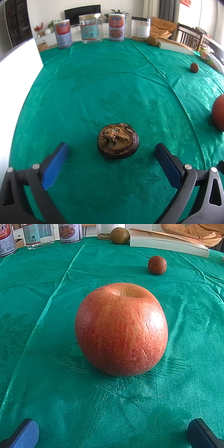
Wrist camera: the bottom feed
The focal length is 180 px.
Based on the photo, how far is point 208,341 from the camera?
0.158 m

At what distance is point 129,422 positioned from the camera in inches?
4.10

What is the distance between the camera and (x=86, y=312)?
0.106 meters

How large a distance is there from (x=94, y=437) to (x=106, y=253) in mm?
342

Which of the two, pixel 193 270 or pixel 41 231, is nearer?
pixel 193 270

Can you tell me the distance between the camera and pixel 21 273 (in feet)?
0.971

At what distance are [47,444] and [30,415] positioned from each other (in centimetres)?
2.5

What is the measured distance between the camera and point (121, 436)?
0.318 ft

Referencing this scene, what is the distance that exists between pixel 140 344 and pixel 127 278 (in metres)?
0.175

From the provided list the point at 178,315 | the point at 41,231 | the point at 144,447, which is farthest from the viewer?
the point at 41,231

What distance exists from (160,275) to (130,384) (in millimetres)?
199

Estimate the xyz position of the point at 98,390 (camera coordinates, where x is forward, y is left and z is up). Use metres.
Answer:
(0.121, 0.010, -0.039)

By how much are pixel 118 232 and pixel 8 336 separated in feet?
1.156

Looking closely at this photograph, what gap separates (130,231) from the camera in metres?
0.407

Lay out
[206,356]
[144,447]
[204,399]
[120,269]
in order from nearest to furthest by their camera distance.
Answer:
[144,447], [204,399], [206,356], [120,269]

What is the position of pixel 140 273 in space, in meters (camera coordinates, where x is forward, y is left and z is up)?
(0.264, -0.044, 0.101)

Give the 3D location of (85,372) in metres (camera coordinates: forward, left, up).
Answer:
(0.133, 0.021, -0.028)

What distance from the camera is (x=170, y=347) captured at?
0.495ft

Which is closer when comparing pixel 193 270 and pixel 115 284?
pixel 115 284

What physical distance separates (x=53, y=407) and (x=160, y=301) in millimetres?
164

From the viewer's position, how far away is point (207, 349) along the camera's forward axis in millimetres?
151

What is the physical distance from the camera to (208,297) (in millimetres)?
221

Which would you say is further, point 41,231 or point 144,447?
point 41,231
